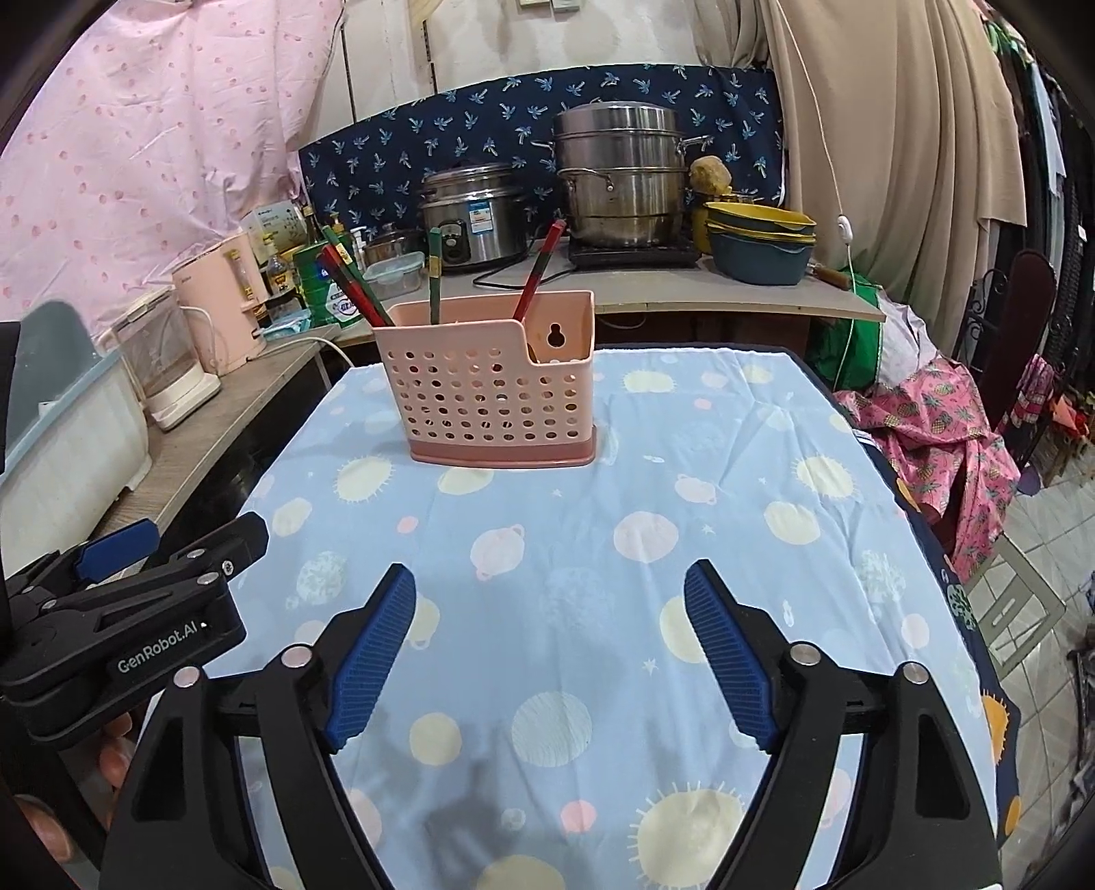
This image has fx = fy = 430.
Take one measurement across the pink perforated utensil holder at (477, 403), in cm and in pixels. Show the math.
Actual span ≈ 15.9 cm
Opposite edges: (483, 295), (489, 466)
Apparent span = sqrt((489 - 483)^2 + (466 - 295)^2) = 171 px
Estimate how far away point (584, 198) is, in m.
0.75
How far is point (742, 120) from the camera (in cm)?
76.5
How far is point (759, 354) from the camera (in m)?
0.54
